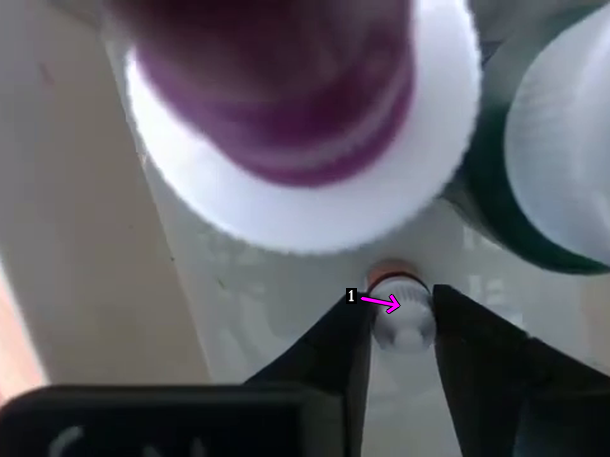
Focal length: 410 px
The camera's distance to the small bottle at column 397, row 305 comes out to 9 centimetres.
